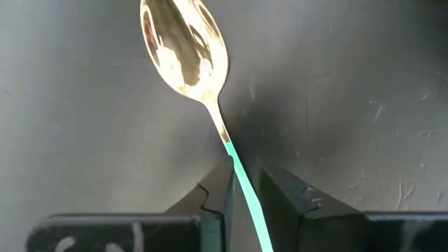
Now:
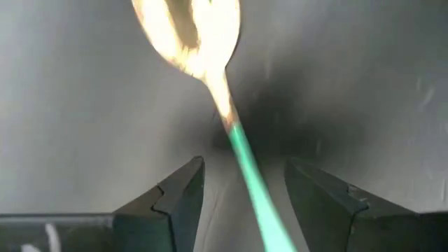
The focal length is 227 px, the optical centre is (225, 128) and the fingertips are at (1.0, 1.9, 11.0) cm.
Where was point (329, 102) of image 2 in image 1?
[304, 117]
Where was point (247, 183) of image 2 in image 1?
[242, 186]
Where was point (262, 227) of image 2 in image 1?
[255, 227]
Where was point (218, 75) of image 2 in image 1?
[213, 100]
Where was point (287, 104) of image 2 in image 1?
[271, 119]
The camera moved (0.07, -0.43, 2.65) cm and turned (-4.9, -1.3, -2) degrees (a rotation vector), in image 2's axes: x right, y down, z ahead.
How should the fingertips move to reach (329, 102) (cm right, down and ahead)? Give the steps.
Match in image 1: (304, 117)
Lens distortion: small
With the camera's turn undone = (304, 117) rotated by (4.9, 1.3, 2) degrees = (311, 100)
Disparity in x = 311 - 329 = -18 px
Pixels from centre = 311 - 225 = 86 px
Depth = (focal length × move right - pixels from centre × move ahead) / disparity = (227 × 0.07 - 86 × 2.65) / (-18) = (15.89 - 227.9) / (-18) = -212.01 / (-18) = 11.8 cm
Right of the camera = (x - centre x) × depth / focal length = (329 - 225) × 11.8 / 227 = 5.4 cm
Down from the camera = (y - centre y) × depth / focal length = (102 - 128) × 11.8 / 227 = -1.4 cm
From the fingertips = (right, down, depth) - fingertips = (5.4, -1.4, 11.8) - (1.0, 1.9, 11.0) = (4.4, -3.3, 0.8) cm
Would closing now pinch that exact spot? no
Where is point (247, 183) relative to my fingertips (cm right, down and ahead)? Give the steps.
Match in image 1: (242, 186)
Lens distortion: small
With the camera's turn undone = (242, 186) rotated by (4.9, 1.3, 2) degrees = (245, 166)
Disparity in y = 166 - 183 = -17 px
Pixels from centre = 166 - 128 = 38 px
Depth = (focal length × move down - pixels from centre × move ahead) / disparity = (227 × (-0.43) - 38 × 2.65) / (-17) = (-97.61 - 100.7) / (-17) = -198.31 / (-17) = 11.7 cm
Right of the camera = (x - centre x) × depth / focal length = (247 - 225) × 11.7 / 227 = 1.1 cm
Down from the camera = (y - centre y) × depth / focal length = (183 - 128) × 11.7 / 227 = 2.8 cm
From the fingertips = (right, down, depth) - fingertips = (1.1, 2.8, 11.7) - (1.0, 1.9, 11.0) = (0.1, 0.9, 0.7) cm
Would closing now pinch that exact spot? maybe
